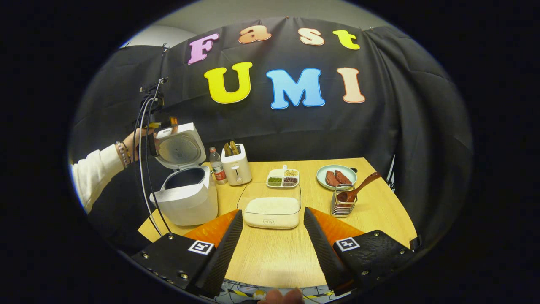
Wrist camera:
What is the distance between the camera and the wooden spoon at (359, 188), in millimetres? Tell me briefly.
From where the picture was taken, the wooden spoon at (359, 188) is about 347 mm away.
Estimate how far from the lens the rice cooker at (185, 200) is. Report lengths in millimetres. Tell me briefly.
The distance between the lens and the rice cooker at (185, 200) is 328 mm.
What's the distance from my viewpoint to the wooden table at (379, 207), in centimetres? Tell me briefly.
Measured from the camera, the wooden table at (379, 207) is 36.0 cm away.
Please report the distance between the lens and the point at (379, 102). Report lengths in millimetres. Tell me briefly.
The camera sees the point at (379, 102) at a depth of 639 mm.
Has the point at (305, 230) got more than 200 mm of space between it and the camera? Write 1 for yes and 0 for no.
1
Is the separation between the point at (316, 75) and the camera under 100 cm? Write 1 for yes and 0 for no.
1
